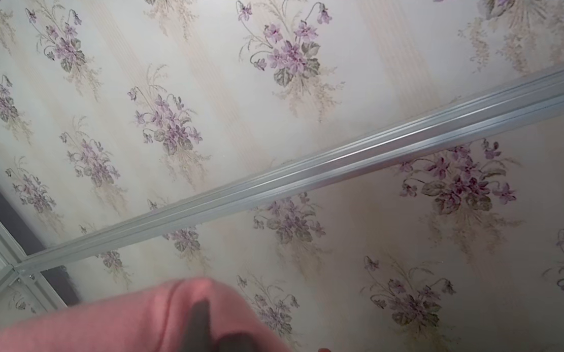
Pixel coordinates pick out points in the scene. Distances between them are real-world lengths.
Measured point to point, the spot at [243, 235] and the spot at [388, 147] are 0.295 m apart.
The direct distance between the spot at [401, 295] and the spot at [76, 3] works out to 0.642 m.
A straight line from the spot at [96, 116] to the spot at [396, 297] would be 0.558 m long.
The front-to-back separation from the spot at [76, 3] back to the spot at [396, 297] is 0.134 m.
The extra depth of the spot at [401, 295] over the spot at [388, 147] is 0.160 m.
